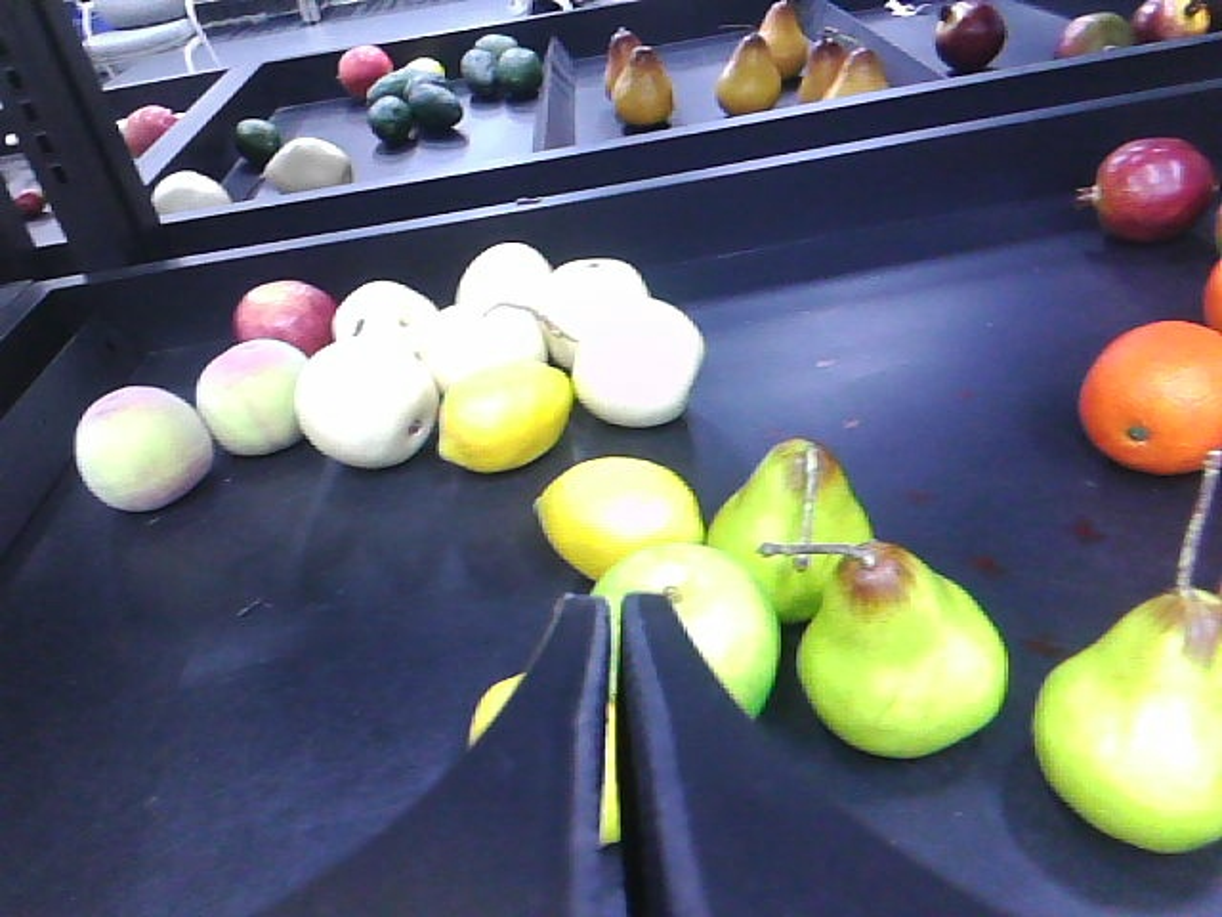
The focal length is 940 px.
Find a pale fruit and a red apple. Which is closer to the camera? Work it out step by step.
Pale fruit: pixel (142, 447), depth: about 58.2 cm
Red apple: pixel (969, 33), depth: about 110.7 cm
Compare the depths: 58.2 < 110.7
Answer: pale fruit
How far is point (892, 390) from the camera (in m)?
0.605
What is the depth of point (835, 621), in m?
0.361
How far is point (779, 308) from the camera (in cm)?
72.2
